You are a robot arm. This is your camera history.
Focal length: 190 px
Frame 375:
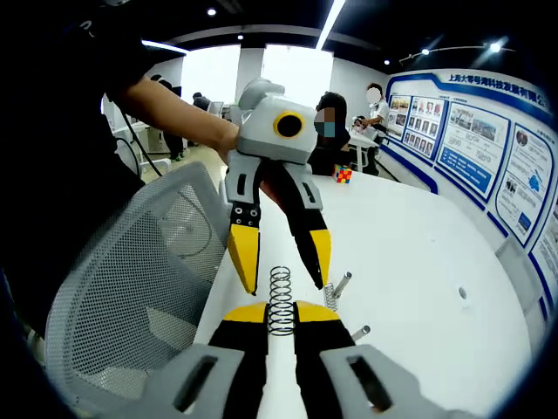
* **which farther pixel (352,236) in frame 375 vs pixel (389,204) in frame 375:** Pixel (389,204) in frame 375.
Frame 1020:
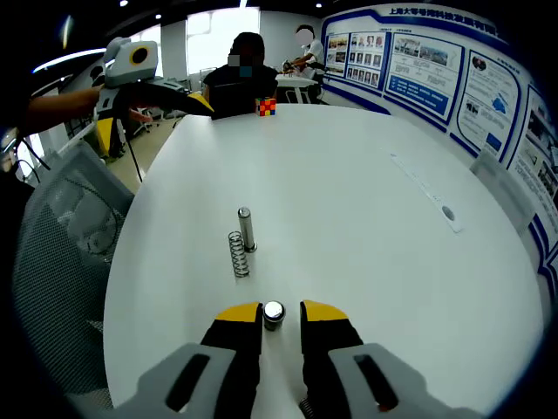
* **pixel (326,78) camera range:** 328.9 centimeters.
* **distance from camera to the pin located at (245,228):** 17.4 centimeters.
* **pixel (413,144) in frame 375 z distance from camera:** 254.8 centimeters.
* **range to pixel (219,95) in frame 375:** 379.0 centimeters.
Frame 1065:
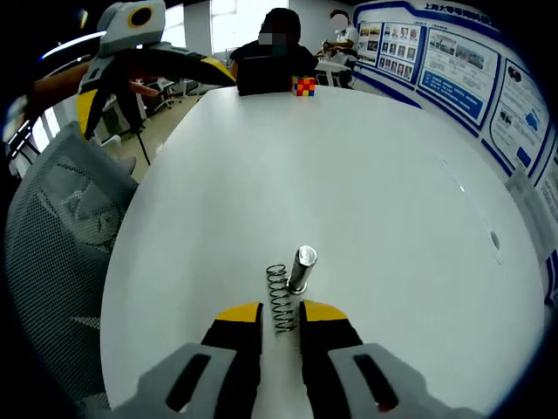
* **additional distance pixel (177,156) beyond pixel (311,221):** 6.9 centimeters.
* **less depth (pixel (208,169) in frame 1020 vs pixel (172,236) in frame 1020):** Pixel (172,236) in frame 1020.
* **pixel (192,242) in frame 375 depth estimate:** 30.4 centimeters.
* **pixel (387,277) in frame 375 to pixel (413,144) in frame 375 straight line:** 343.4 centimeters.
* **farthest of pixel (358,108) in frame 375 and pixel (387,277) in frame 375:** Pixel (358,108) in frame 375.
